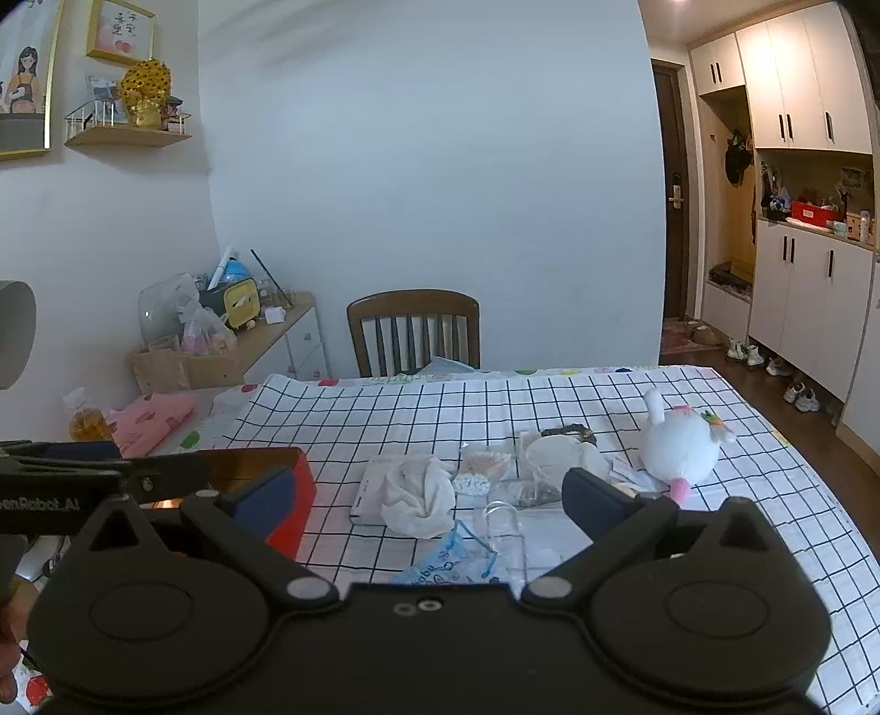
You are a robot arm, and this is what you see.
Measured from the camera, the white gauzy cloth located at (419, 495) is 44.0 cm away.
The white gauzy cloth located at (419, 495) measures 7.9 cm across.
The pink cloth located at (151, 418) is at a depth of 69.2 cm.
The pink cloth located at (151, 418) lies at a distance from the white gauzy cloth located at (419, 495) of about 61.6 cm.
